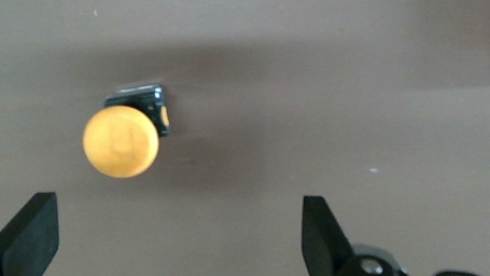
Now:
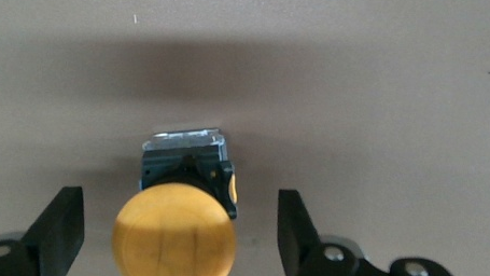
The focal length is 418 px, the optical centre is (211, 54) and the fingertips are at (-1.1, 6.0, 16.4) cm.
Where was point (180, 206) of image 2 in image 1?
[121, 116]
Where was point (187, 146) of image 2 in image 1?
[135, 93]
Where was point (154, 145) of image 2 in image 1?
[114, 96]
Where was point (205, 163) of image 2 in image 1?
[144, 101]
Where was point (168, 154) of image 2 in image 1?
[121, 98]
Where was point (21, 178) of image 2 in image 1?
[26, 129]
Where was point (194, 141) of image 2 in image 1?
[140, 91]
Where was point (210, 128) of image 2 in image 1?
[153, 84]
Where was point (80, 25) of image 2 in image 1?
[57, 20]
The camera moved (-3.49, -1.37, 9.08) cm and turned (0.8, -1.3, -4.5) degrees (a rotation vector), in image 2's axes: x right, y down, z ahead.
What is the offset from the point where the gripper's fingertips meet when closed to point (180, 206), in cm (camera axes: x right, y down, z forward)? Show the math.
Same point in image 1: (121, 116)
Lens distortion: small
With the camera's turn undone = (121, 116) rotated by (-0.8, 1.3, 4.5) degrees = (126, 115)
Disparity in y = 115 - 206 = -91 px
Pixels from centre = 115 - 54 = 61 px
Depth = (focal length · move down - pixels from centre · move ahead) / disparity = (418 · (-1.37) - 61 · 9.08) / (-91) = (-572.66 - 553.88) / (-91) = -1126.54 / (-91) = 12.4 cm
Right of the camera = (x - centre x) · depth / focal length = (180 - 211) · 12.4 / 418 = -0.9 cm
Down from the camera = (y - centre y) · depth / focal length = (206 - 54) · 12.4 / 418 = 4.5 cm
From the fingertips = (right, down, depth) - fingertips = (-0.9, 4.5, 12.4) - (-1.1, 6.0, 16.4) = (0.2, -1.5, -4.0) cm
Is that point where the fingertips would close? no
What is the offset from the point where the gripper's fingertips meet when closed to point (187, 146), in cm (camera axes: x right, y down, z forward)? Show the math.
Same point in image 1: (135, 93)
Lens distortion: small
With the camera's turn undone = (135, 93) rotated by (-0.8, 1.3, 4.5) degrees = (142, 93)
Disparity in y = 93 - 146 = -53 px
Pixels from centre = 93 - 54 = 39 px
Depth = (focal length · move down - pixels from centre · move ahead) / disparity = (418 · (-1.37) - 39 · 9.08) / (-53) = (-572.66 - 354.12) / (-53) = -926.78 / (-53) = 17.5 cm
Right of the camera = (x - centre x) · depth / focal length = (187 - 211) · 17.5 / 418 = -1.0 cm
Down from the camera = (y - centre y) · depth / focal length = (146 - 54) · 17.5 / 418 = 3.9 cm
From the fingertips = (right, down, depth) - fingertips = (-1.0, 3.9, 17.5) - (-1.1, 6.0, 16.4) = (0.1, -2.1, 1.1) cm
Is that point where the fingertips would close? no
